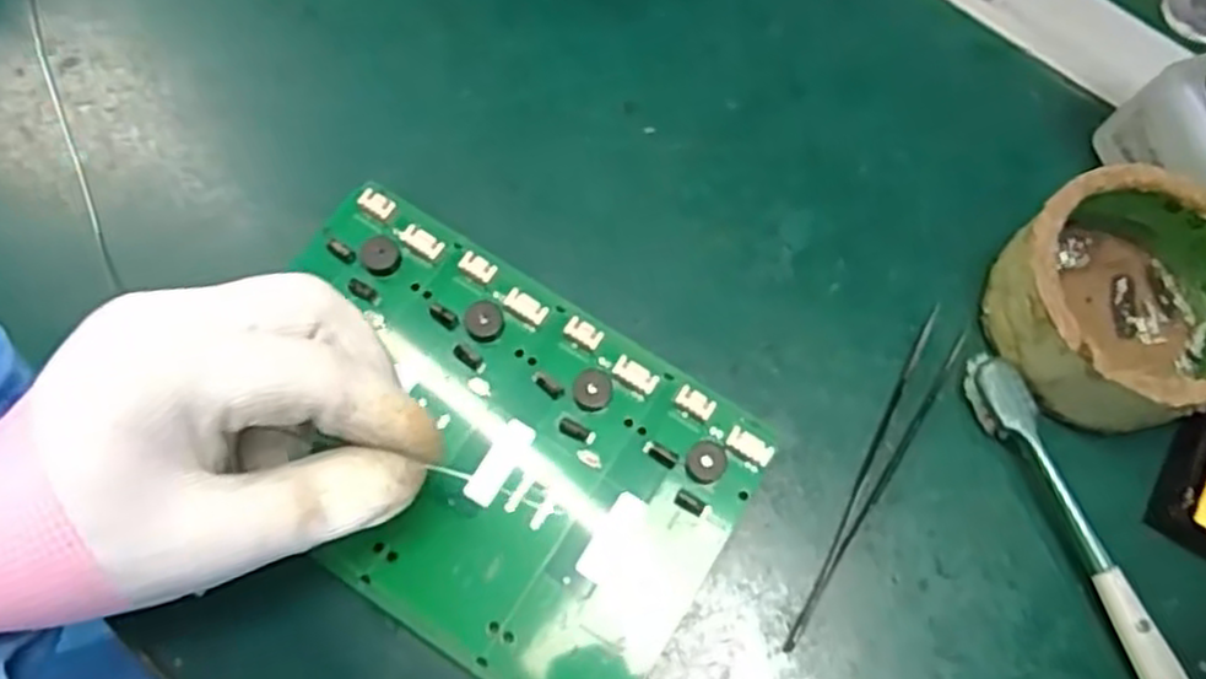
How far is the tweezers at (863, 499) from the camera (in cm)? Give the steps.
Opposite edges: (955, 327), (792, 651)
Actual size across the view ≈ 12.6 cm
Apparent size = √((955 − 792)² + (651 − 327)²) = 363 px
Focal length ≈ 920 px
Depth = focal length × actual size / apparent size = 920 × 12.6 / 363 = 31.9 cm
